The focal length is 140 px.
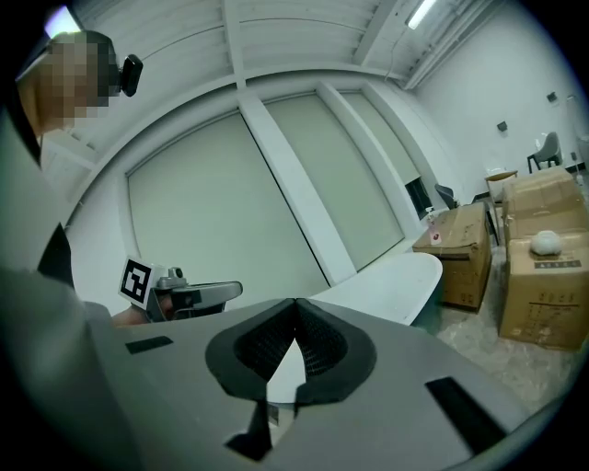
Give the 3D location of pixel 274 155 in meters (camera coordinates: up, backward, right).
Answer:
(0.656, -1.074, -0.180)

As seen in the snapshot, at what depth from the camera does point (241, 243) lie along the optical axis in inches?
44.83

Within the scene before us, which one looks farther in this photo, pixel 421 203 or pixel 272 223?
pixel 421 203

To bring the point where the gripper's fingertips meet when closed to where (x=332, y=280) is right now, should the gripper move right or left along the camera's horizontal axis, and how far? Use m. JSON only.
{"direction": "right", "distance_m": 0.306}

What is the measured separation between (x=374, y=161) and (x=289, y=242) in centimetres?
126.5

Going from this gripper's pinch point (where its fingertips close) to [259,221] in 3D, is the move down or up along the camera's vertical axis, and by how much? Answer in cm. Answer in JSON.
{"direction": "up", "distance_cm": 15.3}

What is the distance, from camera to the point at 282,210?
1.215 m

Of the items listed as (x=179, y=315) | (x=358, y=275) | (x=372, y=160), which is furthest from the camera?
(x=372, y=160)

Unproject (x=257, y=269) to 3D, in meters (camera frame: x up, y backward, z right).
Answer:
(-0.309, -1.137, -0.330)

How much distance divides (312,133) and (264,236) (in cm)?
122.3

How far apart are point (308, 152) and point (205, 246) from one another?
1.345m

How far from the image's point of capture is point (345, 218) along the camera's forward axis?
4.285ft

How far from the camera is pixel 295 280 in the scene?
117.2cm

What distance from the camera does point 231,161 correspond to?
3.895 ft

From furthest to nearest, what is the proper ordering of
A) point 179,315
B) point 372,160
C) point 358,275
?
1. point 372,160
2. point 358,275
3. point 179,315

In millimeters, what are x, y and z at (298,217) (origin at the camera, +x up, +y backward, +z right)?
(126, -1135, 21)

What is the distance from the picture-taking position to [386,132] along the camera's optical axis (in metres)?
1.521

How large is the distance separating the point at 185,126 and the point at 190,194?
83.7cm

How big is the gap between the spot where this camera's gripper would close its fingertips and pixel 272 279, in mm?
1112

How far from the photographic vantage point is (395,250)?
1277mm

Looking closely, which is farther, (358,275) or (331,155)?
(331,155)

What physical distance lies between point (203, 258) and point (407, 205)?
202.8 centimetres

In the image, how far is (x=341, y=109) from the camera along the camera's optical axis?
4.152 feet

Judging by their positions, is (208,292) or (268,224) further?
(268,224)

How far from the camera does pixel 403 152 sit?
1.530m

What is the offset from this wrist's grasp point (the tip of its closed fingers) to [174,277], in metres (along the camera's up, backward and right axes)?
(-0.030, -0.097, -0.219)

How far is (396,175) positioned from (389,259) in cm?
88.6
